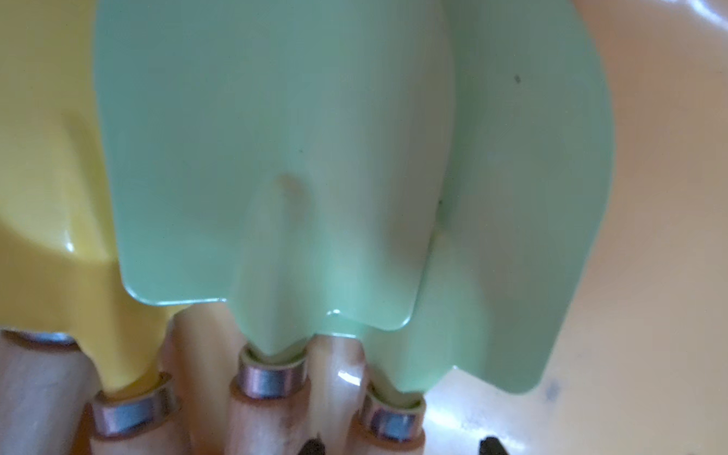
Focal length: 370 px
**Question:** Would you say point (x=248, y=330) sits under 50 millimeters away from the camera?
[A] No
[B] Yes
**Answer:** A

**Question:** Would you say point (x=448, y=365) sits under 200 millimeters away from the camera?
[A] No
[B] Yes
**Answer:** B

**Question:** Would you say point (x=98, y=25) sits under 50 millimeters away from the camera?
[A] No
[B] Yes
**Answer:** A

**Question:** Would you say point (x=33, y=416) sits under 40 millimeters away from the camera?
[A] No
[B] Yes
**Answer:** A

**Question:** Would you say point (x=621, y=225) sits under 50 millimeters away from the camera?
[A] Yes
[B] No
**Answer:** B

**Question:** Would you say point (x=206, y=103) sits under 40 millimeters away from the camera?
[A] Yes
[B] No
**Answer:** B

